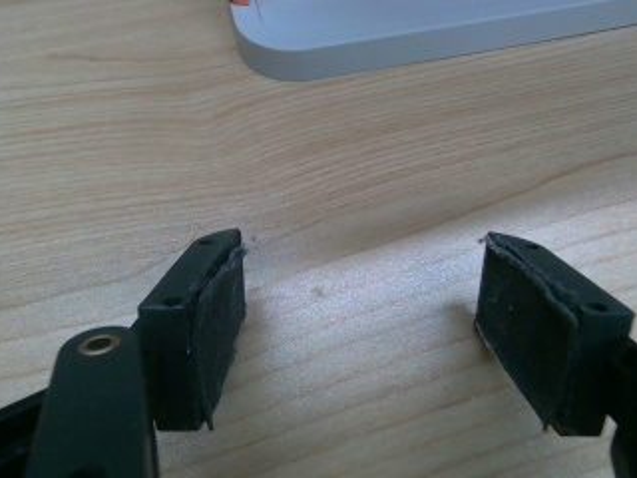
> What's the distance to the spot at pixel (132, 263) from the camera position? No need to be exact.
Approx. 12 centimetres.
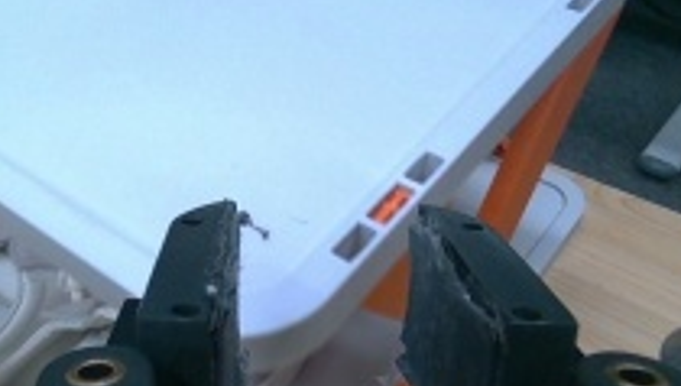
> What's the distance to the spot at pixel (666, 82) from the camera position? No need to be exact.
Approx. 155 centimetres.
